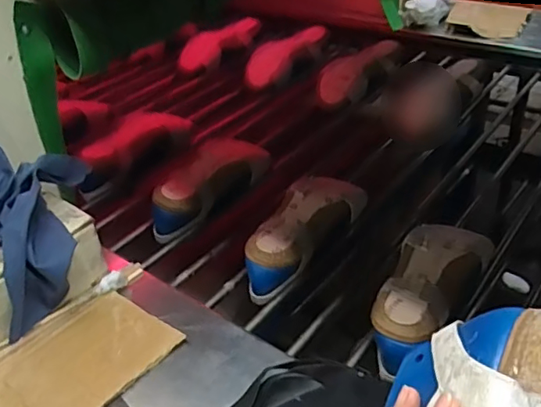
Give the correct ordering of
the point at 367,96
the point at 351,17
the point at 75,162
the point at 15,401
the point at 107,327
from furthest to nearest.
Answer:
1. the point at 351,17
2. the point at 367,96
3. the point at 75,162
4. the point at 107,327
5. the point at 15,401

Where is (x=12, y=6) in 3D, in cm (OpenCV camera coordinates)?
(-29.1, -22.2, 62.4)

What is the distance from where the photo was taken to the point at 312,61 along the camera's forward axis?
1302mm

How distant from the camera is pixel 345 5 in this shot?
133.2 centimetres

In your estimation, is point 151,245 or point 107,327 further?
point 151,245

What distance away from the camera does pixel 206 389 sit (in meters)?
0.533

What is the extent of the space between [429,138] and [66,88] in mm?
816

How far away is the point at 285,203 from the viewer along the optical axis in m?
0.760

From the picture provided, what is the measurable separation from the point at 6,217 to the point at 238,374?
301 millimetres

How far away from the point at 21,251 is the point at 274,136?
0.570 meters

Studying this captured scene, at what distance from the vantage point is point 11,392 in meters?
0.552

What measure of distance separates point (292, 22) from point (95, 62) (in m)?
1.038

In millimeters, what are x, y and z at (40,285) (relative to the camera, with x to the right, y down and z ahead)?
(-242, 86, 581)

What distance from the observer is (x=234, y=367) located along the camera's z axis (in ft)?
1.834

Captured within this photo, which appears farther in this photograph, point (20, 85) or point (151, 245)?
point (151, 245)

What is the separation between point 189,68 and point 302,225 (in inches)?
28.25

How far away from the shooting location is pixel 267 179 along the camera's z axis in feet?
3.100

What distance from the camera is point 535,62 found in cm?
120.7

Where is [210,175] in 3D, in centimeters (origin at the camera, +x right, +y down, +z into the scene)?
(-9.1, -4.2, 84.1)

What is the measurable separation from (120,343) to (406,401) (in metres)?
0.381

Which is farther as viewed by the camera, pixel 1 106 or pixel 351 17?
pixel 351 17

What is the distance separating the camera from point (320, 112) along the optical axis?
110.3cm

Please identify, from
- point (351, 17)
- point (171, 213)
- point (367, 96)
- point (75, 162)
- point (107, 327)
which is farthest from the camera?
point (351, 17)
